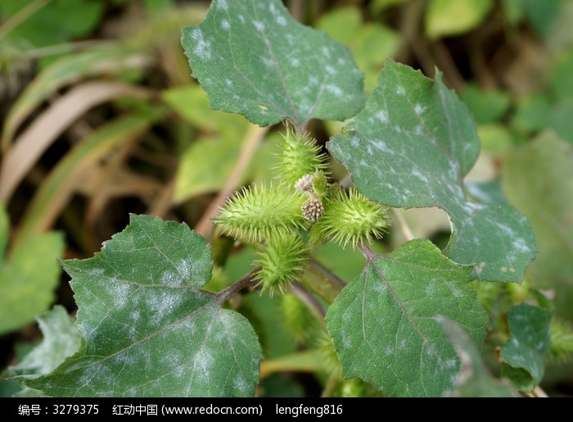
**Ignore everything else; how wide is the green leaf near (154, 322)? Answer in cm. Just the number.**
4.8

**How wide should I open the fingers to get around the green spiny bur near (262, 213)? Answer in cm. Just the number.**
1.2

**How big is the green spiny bur near (262, 213) along its longest side? Answer in cm. Just the number.**
2.0

**Distance, the green leaf near (154, 322) to the green spiny bur near (262, 213)? Answer in cm. Just the number.**
3.4

